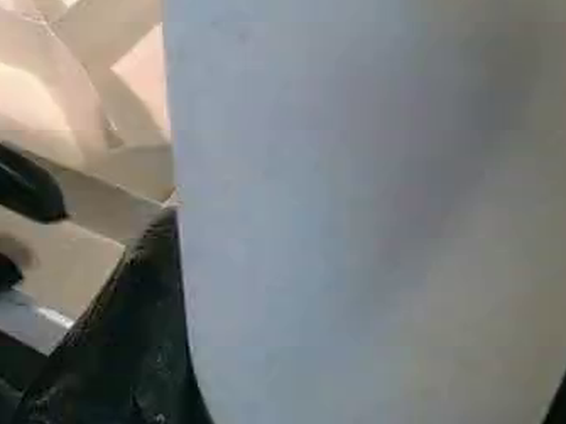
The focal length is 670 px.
The actual distance between the spot at pixel (414, 4) and the spot at pixel (436, 345) is close to thirty millimetres.
Between the spot at pixel (237, 338) and the spot at pixel (414, 4), the one closer to the camera is the spot at pixel (414, 4).
The depth at the spot at pixel (288, 110) is fifty millimetres.
The z-distance from the camera to the spot at pixel (252, 323) is sixty-three millimetres.
From where the picture was taken, the spot at pixel (365, 380) is about sixty-one millimetres away.
The direct distance between the spot at pixel (365, 380) and the spot at pixel (288, 110) works out to twenty-seven millimetres.
The image puts the spot at pixel (436, 345) at a depth of fifty-eight millimetres.
The camera sees the spot at pixel (200, 188) at a depth of sixty millimetres.
